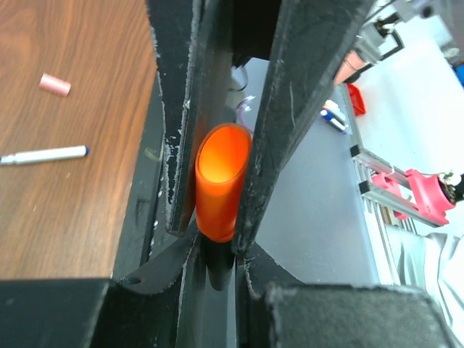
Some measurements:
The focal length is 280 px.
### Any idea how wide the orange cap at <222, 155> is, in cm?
~1.3 centimeters

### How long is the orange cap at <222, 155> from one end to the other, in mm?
~38 millimeters

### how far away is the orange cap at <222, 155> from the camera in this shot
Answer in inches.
~3.2 inches

